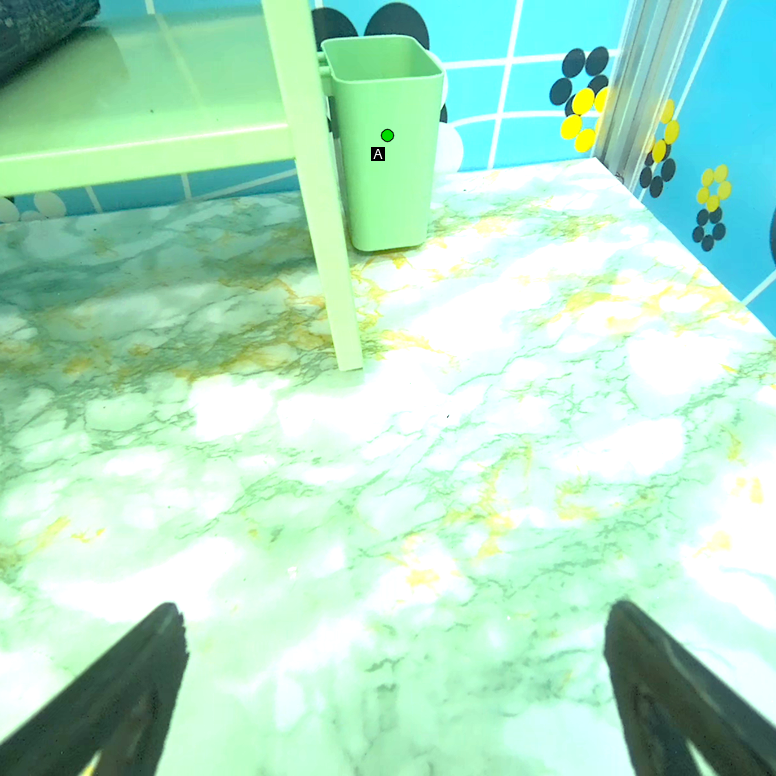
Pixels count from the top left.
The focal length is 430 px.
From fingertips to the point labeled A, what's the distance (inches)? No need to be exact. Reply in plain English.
Distance from the fingertips to the point labeled A: 9 inches.
